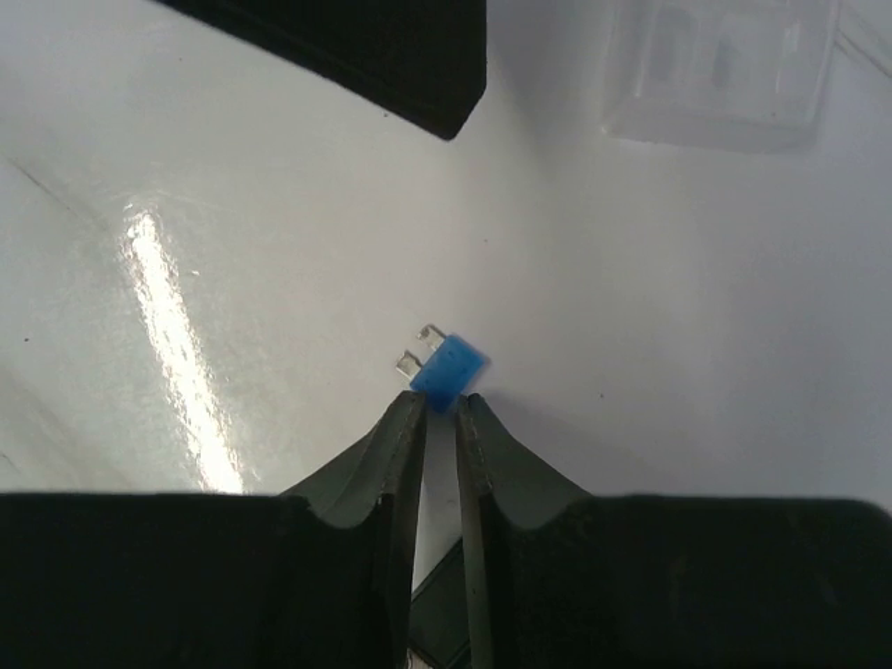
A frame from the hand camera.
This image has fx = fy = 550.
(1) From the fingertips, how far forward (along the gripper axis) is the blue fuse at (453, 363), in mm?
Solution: 10 mm
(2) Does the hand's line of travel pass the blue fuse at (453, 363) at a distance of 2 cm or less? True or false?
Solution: True
